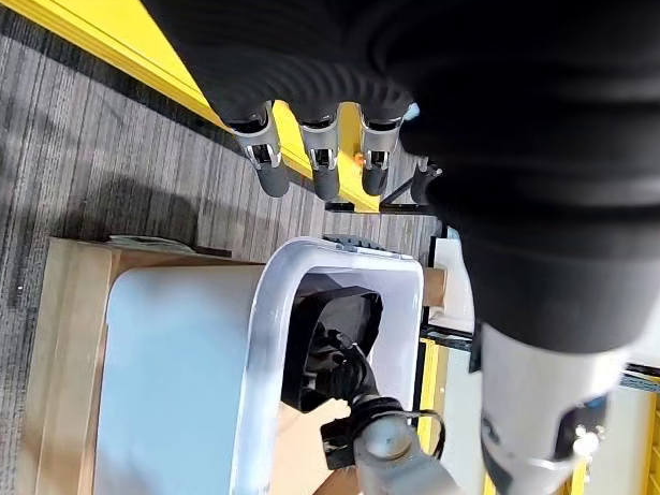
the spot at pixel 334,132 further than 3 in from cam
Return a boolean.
true
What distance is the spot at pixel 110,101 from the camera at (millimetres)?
609 mm
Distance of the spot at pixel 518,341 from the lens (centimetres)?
6.4 cm
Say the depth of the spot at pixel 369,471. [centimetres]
28.4 cm
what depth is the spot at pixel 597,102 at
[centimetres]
4.4 cm
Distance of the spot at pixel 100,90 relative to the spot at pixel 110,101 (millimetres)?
20 mm
